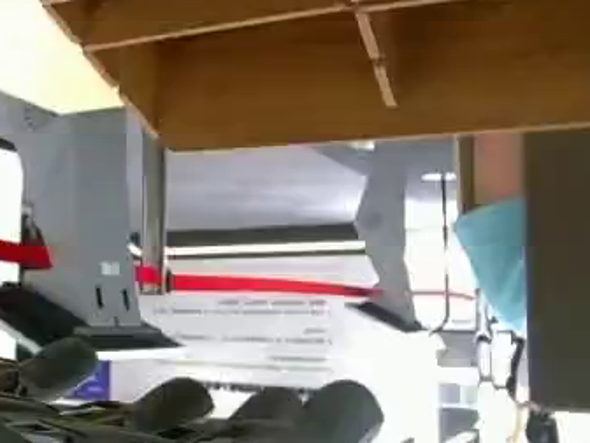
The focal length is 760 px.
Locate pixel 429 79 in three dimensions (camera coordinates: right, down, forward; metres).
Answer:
(0.047, -0.051, 0.281)

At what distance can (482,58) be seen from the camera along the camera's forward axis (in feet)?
0.910

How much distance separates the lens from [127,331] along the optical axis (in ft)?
5.332

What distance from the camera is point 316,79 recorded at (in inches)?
11.51

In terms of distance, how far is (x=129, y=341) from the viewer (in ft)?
5.265

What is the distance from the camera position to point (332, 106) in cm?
28.8

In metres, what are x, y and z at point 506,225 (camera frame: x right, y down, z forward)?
(0.230, 0.004, 0.881)

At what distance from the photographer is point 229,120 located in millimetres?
298

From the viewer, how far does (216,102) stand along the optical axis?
0.300 meters

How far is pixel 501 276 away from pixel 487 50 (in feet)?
2.065

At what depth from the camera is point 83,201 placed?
1589 mm

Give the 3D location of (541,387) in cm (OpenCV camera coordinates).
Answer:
(9.2, 6.3, 30.6)

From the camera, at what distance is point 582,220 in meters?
0.315
